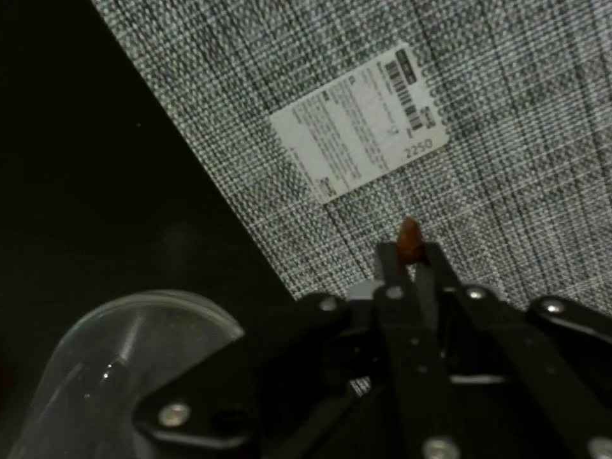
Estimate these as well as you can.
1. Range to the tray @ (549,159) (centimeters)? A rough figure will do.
20
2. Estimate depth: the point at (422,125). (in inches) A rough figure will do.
8
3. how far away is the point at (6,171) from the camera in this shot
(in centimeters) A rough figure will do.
20
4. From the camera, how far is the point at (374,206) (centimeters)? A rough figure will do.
21
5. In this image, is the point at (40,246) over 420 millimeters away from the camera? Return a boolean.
False
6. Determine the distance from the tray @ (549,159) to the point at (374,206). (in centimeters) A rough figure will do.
8
